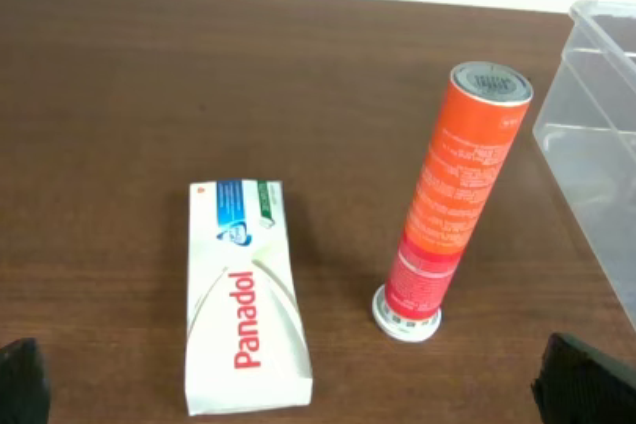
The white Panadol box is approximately five centimetres in width.
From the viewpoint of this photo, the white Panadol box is twenty-one centimetres away.
